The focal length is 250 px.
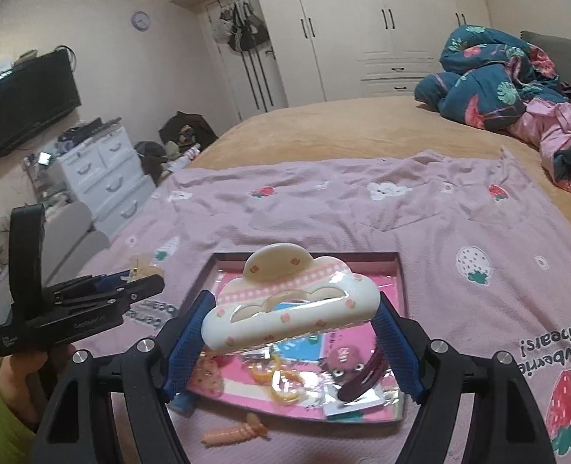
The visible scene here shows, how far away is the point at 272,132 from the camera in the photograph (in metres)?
1.115

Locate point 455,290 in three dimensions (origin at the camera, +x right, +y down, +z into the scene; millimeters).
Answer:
(226, 79, 270)

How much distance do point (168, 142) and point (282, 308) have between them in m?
2.181

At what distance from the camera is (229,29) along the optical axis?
2.291 metres

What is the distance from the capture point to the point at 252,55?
2549mm

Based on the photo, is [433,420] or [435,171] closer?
[433,420]

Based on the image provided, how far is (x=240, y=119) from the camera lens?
3215 millimetres

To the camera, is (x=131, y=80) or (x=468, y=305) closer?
(x=468, y=305)

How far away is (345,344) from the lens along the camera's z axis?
10.86 inches

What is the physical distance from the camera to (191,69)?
231.9cm

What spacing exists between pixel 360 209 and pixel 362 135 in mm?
494

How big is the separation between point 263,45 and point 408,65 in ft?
5.650

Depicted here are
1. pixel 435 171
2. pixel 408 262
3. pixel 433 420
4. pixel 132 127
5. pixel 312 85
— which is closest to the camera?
pixel 433 420

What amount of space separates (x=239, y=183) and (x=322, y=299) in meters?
0.613

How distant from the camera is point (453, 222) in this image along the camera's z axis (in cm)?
36.8

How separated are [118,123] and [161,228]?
3.923 ft

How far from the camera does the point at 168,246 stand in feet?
1.690

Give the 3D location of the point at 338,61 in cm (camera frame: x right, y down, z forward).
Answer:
(50.4, -167.1, 200.5)

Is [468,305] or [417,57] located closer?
[468,305]

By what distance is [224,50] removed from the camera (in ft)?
8.364

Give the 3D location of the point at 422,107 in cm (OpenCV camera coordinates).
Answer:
(72.0, -65.9, 105.6)

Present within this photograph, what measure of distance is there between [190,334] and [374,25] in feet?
8.834

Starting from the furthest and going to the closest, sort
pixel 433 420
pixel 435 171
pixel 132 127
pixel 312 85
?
pixel 312 85 → pixel 132 127 → pixel 435 171 → pixel 433 420
